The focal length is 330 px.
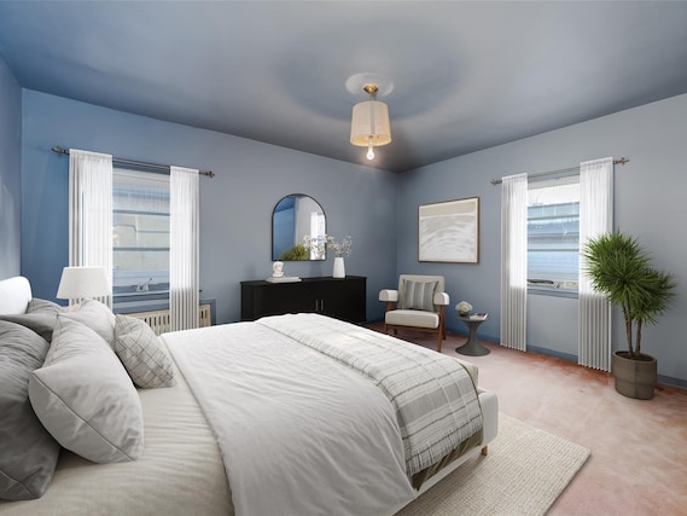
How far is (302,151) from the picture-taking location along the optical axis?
476cm

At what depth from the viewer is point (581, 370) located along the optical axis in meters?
3.41

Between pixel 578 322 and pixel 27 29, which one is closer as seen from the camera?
pixel 27 29

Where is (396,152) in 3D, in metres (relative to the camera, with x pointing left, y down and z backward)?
(-0.78, -1.53, -4.70)

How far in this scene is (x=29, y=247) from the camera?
3156 mm

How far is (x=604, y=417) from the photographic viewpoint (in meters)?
2.45

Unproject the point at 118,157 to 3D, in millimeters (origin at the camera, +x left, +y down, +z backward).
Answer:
(2323, -1045, -3505)

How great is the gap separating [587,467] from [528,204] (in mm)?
3085

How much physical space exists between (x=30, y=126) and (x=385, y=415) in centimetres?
399

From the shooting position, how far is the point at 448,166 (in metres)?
5.03

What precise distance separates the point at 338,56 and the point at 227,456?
254 cm

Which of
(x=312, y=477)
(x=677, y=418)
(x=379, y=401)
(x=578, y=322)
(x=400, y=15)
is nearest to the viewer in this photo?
(x=312, y=477)

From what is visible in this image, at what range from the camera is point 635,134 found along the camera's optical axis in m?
3.18

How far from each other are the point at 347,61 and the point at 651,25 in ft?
6.58

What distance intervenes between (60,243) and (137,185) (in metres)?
0.89

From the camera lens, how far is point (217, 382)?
1.61m

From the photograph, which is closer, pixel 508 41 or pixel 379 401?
pixel 379 401

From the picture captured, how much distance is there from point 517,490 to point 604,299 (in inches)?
102

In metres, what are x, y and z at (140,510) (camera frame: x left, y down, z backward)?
(0.55, 0.69, -0.92)

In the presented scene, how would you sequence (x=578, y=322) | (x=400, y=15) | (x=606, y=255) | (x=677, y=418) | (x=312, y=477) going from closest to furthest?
1. (x=312, y=477)
2. (x=400, y=15)
3. (x=677, y=418)
4. (x=606, y=255)
5. (x=578, y=322)

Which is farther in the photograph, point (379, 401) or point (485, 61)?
point (485, 61)

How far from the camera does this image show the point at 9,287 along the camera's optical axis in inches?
77.3

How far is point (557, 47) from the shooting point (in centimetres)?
223
